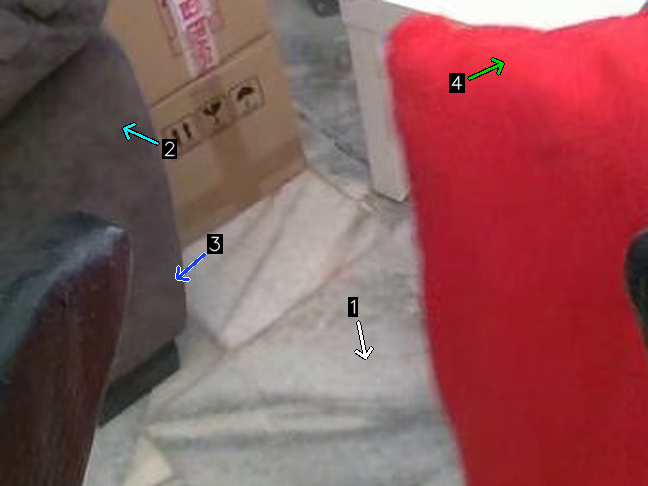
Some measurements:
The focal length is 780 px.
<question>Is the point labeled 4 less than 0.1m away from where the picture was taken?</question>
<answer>No</answer>
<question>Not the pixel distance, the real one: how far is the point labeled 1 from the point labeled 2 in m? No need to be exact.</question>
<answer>Roughly 0.40m</answer>
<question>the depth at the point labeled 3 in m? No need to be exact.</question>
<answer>Roughly 0.84m</answer>
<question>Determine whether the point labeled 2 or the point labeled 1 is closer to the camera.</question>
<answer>The point labeled 2</answer>
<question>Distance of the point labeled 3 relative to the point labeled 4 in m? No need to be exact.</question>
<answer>Roughly 0.60m</answer>
